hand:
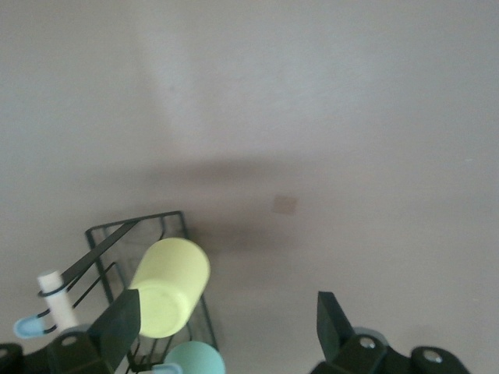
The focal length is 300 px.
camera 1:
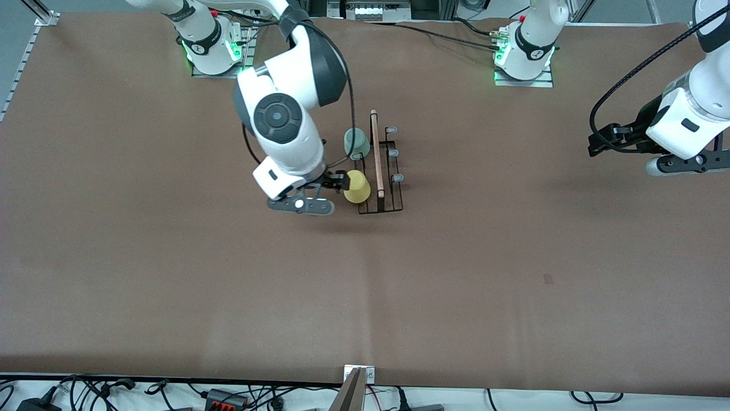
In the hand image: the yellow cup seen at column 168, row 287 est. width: 66 mm.
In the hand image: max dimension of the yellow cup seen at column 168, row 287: 103 mm.
